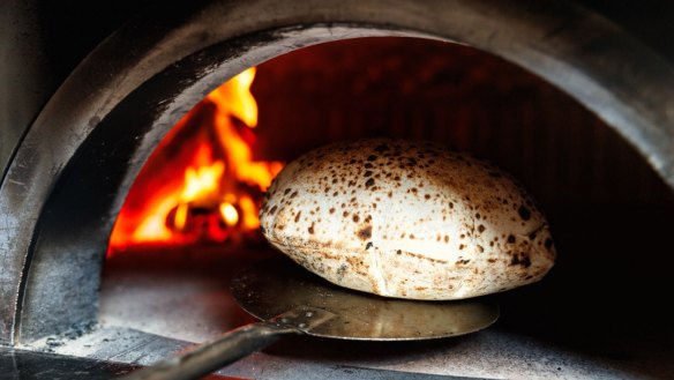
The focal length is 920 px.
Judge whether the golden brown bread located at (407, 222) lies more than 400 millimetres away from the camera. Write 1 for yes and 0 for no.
1
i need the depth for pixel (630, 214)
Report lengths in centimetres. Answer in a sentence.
From where the picture was taken, pixel (630, 214) is about 93.6 centimetres away.
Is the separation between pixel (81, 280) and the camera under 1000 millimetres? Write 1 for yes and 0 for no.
1
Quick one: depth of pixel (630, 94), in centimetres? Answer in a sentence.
From the lens, pixel (630, 94) is about 55.8 centimetres away.
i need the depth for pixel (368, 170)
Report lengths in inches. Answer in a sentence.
Seen from the camera, pixel (368, 170) lies at a depth of 28.3 inches.
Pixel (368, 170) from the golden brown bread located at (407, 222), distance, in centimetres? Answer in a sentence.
The actual distance between pixel (368, 170) and the golden brown bread located at (407, 222) is close to 6.1 centimetres.
